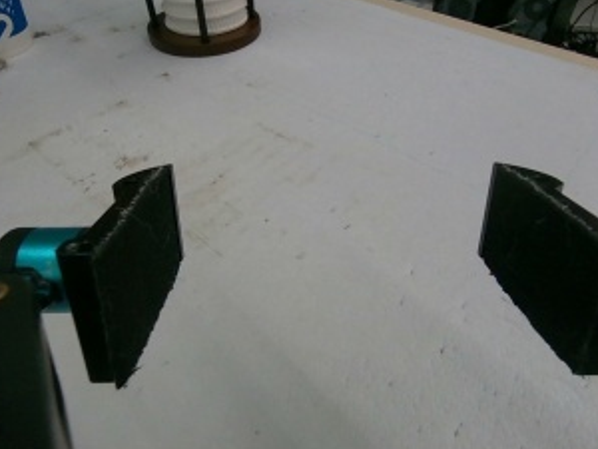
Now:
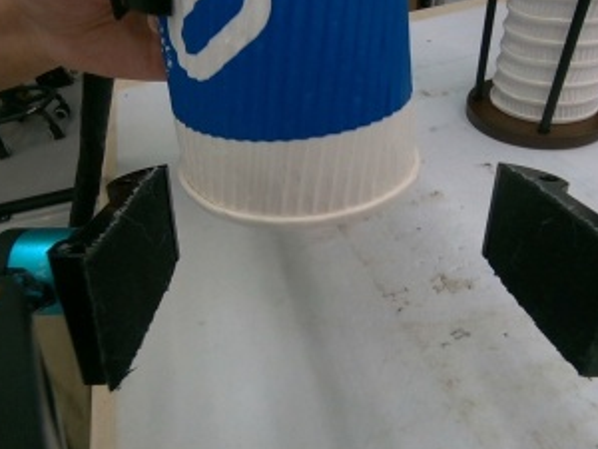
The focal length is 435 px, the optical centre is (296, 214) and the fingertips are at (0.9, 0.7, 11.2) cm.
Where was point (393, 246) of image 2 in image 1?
[82, 147]
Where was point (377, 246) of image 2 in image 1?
[68, 150]
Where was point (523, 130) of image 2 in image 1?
[190, 43]
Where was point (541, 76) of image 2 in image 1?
out of view
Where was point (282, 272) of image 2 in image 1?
out of view
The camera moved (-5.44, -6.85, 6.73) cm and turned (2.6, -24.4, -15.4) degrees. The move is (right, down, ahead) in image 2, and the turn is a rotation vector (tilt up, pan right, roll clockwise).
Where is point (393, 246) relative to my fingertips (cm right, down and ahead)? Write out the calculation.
Match in image 1: (82, 147)
Lens distortion: small
Corrected for the turn = (82, 147) rotated by (-2.6, 24.4, 15.4) degrees = (301, 147)
Disparity in y = 147 - 246 = -99 px
Pixels from centre = 147 - 214 = -67 px
Depth = (focal length · move down - pixels from centre · move ahead) / disparity = (435 · (-6.85) - (-67) · 6.73) / (-99) = (-2979.75 - (-450.91)) / (-99) = -2528.84 / (-99) = 25.5 cm
Right of the camera = (x - centre x) · depth / focal length = (393 - 296) · 25.5 / 435 = 5.7 cm
Down from the camera = (y - centre y) · depth / focal length = (246 - 214) · 25.5 / 435 = 1.9 cm
Offset = (right, down, depth) - fingertips = (5.7, 1.9, 25.5) - (0.9, 0.7, 11.2) = (4.8, 1.2, 14.3) cm
Between the fingers? no
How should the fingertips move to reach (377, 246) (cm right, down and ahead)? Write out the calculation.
Match in image 1: (68, 150)
Lens distortion: small
Corrected for the turn = (68, 150) rotated by (-2.6, 24.4, 15.4) degrees = (289, 147)
Disparity in y = 147 - 246 = -99 px
Pixels from centre = 147 - 214 = -67 px
Depth = (focal length · move down - pixels from centre · move ahead) / disparity = (435 · (-6.85) - (-67) · 6.73) / (-99) = (-2979.75 - (-450.91)) / (-99) = -2528.84 / (-99) = 25.5 cm
Right of the camera = (x - centre x) · depth / focal length = (377 - 296) · 25.5 / 435 = 4.7 cm
Down from the camera = (y - centre y) · depth / focal length = (246 - 214) · 25.5 / 435 = 1.9 cm
Offset = (right, down, depth) - fingertips = (4.7, 1.9, 25.5) - (0.9, 0.7, 11.2) = (3.8, 1.2, 14.3) cm
Between the fingers? no
